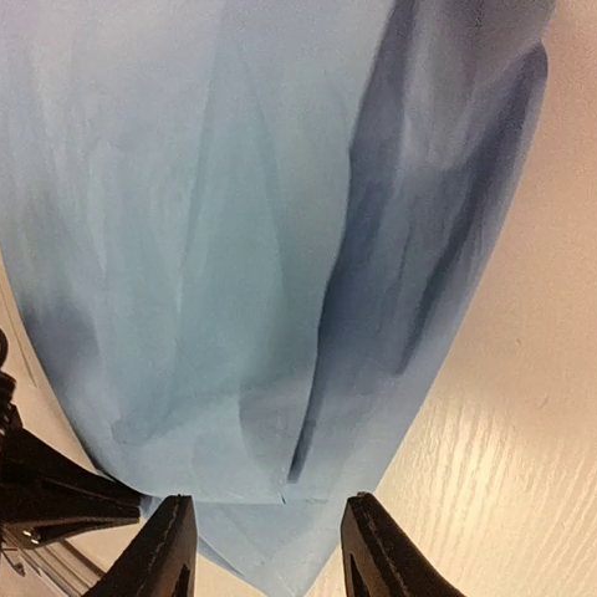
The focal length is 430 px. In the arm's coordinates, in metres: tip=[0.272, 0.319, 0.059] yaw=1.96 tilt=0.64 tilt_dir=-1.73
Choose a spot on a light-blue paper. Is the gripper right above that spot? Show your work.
Light-blue paper: pixel (249, 366)
Going straight down, the gripper lands at: (366, 421)
Offset right in the picture ~ -0.048 m
Offset up in the picture ~ 0.014 m
Picture right, in the arm's axes = (cos(yaw), sin(yaw)) = (cos(1.96), sin(1.96)) = (-0.379, 0.925)
Picture up, in the arm's axes = (-sin(yaw), cos(yaw)) = (-0.925, -0.379)
Move = offset right * picture right + offset up * picture up = -0.048 * (-0.379, 0.925) + 0.014 * (-0.925, -0.379) = (0.005, -0.050) m
Target = tip + move = (0.272, 0.319) + (0.005, -0.050) = (0.277, 0.269) m
Length of the move = sqrt(0.005**2 + (-0.050)**2) = 0.050 m
Lined up (within 0.02 m)? 0.050 >= 0.02, so no
